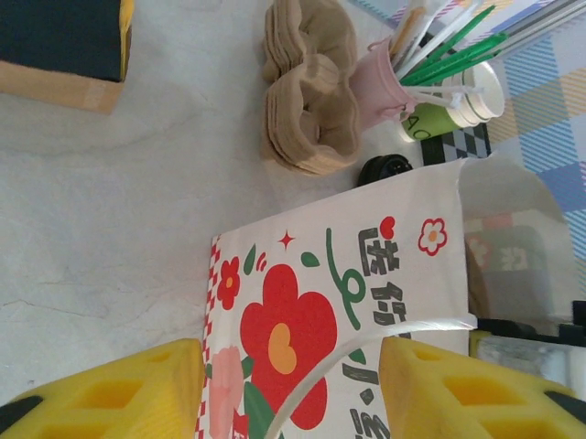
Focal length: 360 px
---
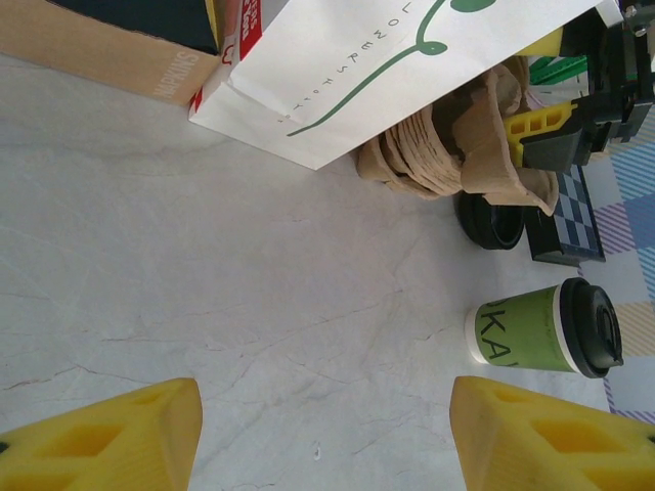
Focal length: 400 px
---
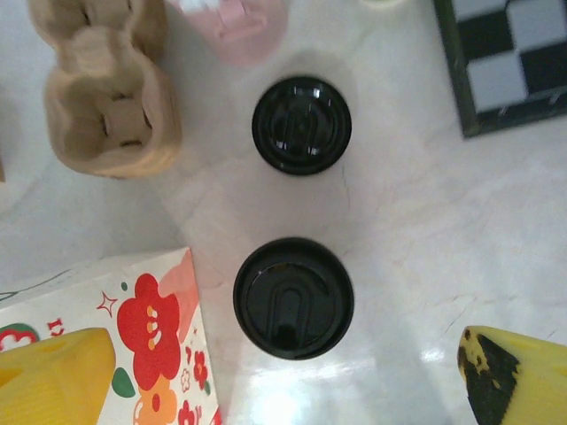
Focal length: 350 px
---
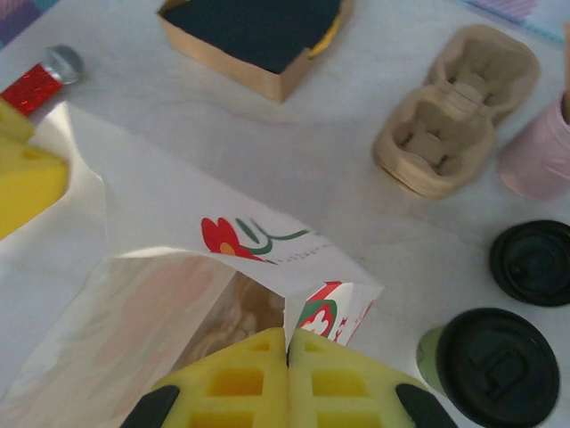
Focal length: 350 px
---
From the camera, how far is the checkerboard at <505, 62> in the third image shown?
approximately 29.0cm

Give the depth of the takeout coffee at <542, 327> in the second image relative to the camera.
approximately 35.1cm

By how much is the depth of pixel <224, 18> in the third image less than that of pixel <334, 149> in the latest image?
19.4cm

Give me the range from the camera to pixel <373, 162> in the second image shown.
approximately 34.4cm

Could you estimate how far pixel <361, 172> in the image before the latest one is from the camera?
approximately 35.0cm

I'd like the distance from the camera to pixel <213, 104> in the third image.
approximately 37.1cm

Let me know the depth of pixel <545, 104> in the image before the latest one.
approximately 28.6cm

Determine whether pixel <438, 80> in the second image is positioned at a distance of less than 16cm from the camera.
nope

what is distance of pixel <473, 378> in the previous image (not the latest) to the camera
approximately 8.7cm

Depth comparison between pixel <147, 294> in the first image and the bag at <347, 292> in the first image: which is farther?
pixel <147, 294> in the first image

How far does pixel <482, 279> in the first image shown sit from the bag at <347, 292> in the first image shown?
approximately 10.9cm

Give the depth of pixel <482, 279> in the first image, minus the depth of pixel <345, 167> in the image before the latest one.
-11.2cm

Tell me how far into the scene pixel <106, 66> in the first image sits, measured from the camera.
approximately 28.6cm

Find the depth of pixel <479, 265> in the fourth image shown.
approximately 40.2cm

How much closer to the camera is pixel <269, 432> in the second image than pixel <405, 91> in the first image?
17.3cm

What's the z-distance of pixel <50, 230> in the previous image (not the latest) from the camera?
approximately 40.4cm

